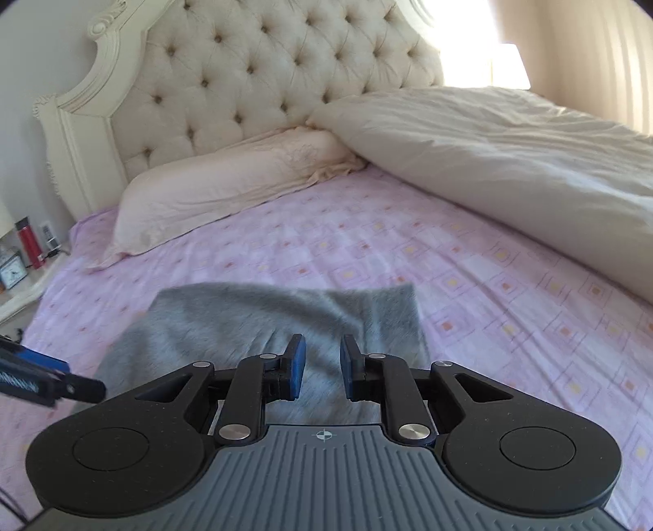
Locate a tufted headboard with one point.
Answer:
[265,82]

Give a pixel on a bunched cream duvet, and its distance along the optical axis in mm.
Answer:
[510,163], 339 mm

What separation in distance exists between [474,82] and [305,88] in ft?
2.627

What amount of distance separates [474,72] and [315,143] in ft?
3.259

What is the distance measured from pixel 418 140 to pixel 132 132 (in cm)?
84.8

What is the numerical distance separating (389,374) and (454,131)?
2.055 feet

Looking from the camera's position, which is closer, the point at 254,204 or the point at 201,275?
the point at 201,275

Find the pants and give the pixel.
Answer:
(253, 323)

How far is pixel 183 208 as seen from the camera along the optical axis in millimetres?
586

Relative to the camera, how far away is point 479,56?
1001 mm

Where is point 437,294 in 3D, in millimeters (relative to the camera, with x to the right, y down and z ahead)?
(104, 17, 272)

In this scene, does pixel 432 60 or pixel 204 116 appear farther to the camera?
pixel 432 60

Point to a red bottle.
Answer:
[29, 241]

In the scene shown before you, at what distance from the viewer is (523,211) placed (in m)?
0.311

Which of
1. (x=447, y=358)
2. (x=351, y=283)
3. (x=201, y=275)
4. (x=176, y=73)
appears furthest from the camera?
(x=176, y=73)

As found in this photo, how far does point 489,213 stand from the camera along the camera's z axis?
36.1 cm

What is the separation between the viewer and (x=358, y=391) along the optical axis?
9.2 centimetres

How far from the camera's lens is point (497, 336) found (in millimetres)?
212

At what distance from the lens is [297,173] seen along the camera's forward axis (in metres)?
0.660

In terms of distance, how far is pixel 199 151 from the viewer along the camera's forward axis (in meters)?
0.849

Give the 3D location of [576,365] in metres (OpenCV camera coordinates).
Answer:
(0.187, 0.067, 0.163)
